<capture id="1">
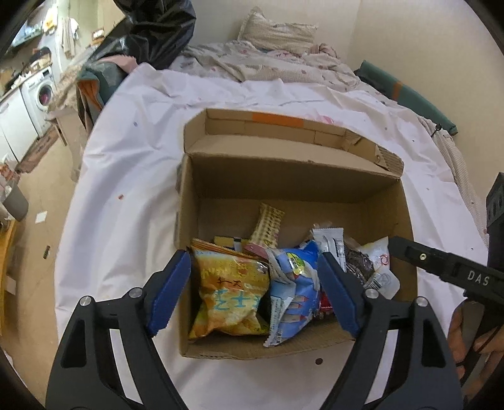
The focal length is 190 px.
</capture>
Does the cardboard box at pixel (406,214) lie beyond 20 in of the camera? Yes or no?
no
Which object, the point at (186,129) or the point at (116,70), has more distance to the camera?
point at (116,70)
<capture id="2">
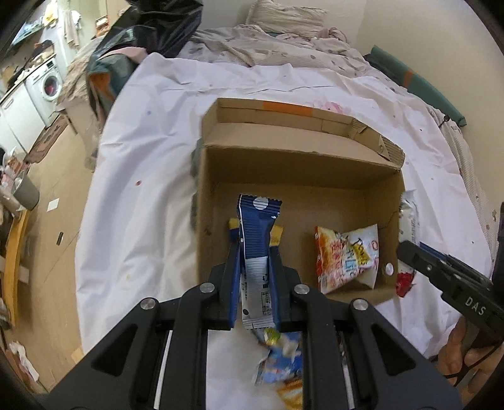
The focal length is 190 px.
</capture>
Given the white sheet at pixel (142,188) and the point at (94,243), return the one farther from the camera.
white sheet at pixel (142,188)
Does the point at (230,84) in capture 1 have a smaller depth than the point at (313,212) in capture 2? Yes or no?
no
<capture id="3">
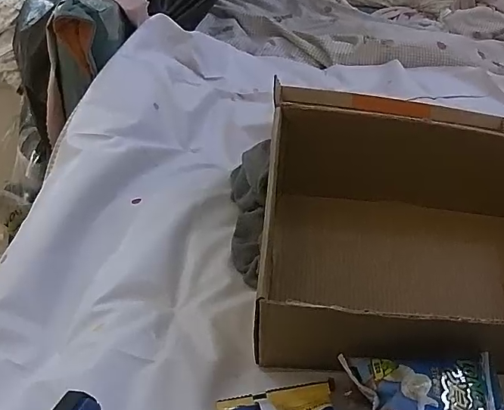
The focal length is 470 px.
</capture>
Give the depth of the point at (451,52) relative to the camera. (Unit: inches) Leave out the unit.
38.0
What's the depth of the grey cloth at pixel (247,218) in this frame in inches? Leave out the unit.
17.6
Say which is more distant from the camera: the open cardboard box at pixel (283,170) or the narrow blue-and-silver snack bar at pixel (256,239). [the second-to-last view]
open cardboard box
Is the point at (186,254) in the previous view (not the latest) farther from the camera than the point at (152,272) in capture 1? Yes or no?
yes
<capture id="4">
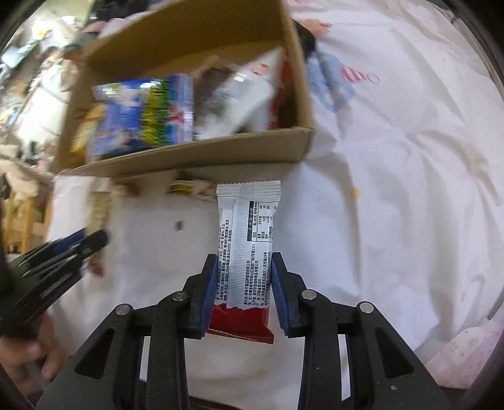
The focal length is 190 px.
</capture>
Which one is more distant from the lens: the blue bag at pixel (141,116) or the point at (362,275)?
blue bag at pixel (141,116)
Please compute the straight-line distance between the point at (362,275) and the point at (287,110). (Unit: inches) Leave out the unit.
6.3
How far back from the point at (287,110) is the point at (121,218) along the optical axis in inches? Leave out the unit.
1.9
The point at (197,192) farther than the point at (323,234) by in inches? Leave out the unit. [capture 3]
3.7
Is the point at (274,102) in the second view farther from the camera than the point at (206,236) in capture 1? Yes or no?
yes
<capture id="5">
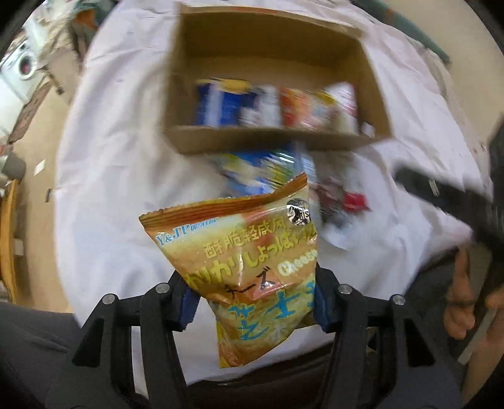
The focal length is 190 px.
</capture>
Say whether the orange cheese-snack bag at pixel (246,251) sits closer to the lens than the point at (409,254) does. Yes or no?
yes
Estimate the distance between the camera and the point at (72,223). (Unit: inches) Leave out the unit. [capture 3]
16.9
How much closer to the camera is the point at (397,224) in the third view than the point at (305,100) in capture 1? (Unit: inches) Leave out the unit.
7.9
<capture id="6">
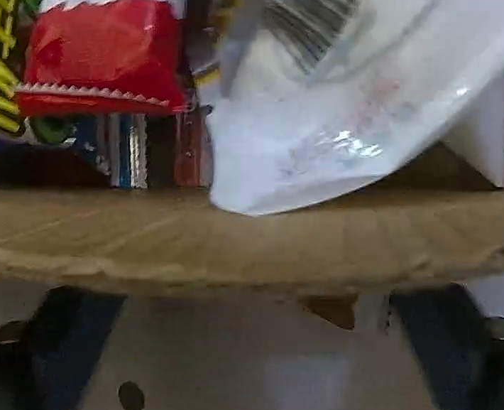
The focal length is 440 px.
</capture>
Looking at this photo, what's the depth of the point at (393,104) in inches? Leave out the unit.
2.4
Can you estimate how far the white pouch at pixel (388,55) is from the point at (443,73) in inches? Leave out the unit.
0.4
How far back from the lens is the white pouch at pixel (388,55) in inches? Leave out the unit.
2.4
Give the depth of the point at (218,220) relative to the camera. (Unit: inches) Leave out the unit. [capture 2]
10.9
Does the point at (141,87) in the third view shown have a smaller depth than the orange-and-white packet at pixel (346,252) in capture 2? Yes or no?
no
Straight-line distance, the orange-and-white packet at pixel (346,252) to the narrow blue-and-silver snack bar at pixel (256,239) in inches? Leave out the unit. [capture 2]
7.7
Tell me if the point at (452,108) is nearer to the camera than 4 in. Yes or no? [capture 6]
yes
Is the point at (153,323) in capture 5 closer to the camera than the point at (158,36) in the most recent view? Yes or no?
yes
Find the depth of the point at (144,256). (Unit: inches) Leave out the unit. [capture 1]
9.4
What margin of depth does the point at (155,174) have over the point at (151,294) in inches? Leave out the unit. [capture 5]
6.3
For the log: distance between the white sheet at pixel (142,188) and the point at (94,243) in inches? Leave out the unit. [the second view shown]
5.2
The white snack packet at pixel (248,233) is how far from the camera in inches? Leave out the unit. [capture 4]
4.6
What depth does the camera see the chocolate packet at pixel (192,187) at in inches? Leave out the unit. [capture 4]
7.3
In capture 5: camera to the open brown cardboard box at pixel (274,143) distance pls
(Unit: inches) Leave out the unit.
8.1
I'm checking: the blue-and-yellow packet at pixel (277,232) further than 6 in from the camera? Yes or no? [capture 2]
yes
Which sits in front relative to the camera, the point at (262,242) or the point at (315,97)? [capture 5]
point at (262,242)
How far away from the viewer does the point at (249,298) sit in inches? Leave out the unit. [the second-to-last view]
2.8
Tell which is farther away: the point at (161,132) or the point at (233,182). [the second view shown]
point at (161,132)
